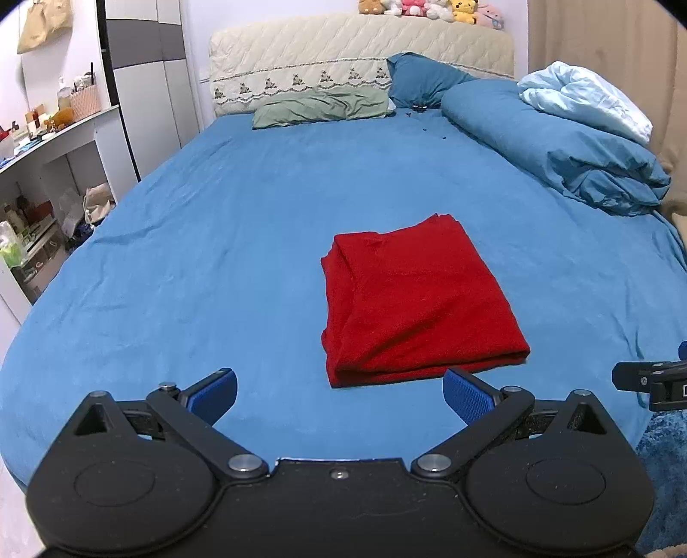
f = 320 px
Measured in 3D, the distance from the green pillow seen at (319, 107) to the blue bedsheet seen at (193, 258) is 1068 mm.
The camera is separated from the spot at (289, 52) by 1346 mm.
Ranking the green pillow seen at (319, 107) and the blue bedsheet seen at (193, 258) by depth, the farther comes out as the green pillow.
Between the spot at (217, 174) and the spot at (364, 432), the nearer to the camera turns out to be the spot at (364, 432).
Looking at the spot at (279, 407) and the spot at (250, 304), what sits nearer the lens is the spot at (279, 407).
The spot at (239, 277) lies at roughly 453 mm from the camera.
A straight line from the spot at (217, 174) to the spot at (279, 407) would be 740 mm long.
